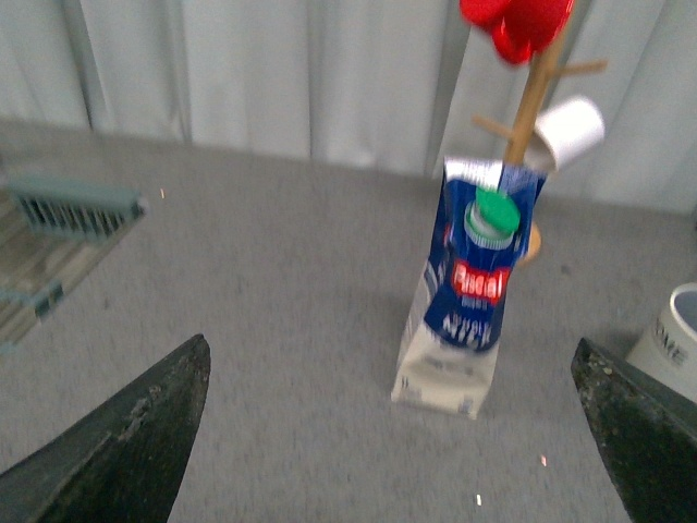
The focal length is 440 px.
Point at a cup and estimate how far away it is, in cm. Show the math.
Location: (570, 128)
Endpoints: (545, 112), (575, 157)
Size in the image = √((575 − 545)² + (157 − 112)²) = 54 px
True size ≈ 6.0 cm
Distance from the camera = focal length × true size / size in the image = 440 × 6.0 / 54 = 48.9 cm
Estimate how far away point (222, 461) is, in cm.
32.8
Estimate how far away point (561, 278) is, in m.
0.518
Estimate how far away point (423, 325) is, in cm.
30.3
